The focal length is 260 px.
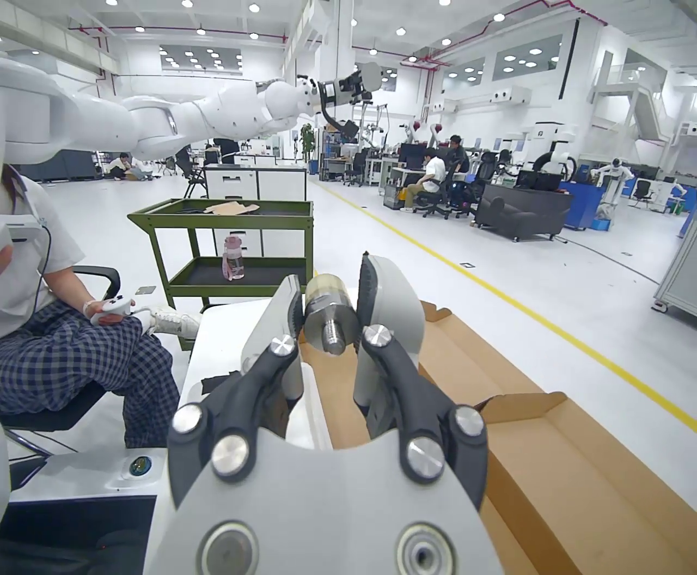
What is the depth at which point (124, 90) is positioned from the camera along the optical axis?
5754 mm

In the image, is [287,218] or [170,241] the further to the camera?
[170,241]

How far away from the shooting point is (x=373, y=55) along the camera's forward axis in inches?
229.61

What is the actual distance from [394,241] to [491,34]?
4.945 m

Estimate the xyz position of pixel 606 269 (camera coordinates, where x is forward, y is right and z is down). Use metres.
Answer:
(2.531, 2.820, -0.076)

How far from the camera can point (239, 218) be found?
3.240ft

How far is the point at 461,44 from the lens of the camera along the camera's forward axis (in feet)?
17.576

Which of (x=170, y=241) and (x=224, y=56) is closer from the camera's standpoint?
(x=170, y=241)

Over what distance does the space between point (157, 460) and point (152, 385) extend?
0.707 feet

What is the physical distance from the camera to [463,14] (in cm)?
396.9

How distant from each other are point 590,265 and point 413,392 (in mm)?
3670

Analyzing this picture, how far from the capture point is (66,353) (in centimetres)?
47.5

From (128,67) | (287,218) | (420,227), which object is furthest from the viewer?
(128,67)

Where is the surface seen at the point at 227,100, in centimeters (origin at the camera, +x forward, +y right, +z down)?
(53.2, -23.2, -36.8)

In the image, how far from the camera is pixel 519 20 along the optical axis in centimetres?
388.6

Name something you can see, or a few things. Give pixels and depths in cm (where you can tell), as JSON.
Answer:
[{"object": "green cart", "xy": [218, 239]}, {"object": "brown box", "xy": [523, 436], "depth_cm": 38.8}]

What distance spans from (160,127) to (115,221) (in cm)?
365.1

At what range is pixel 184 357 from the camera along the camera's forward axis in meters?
1.281
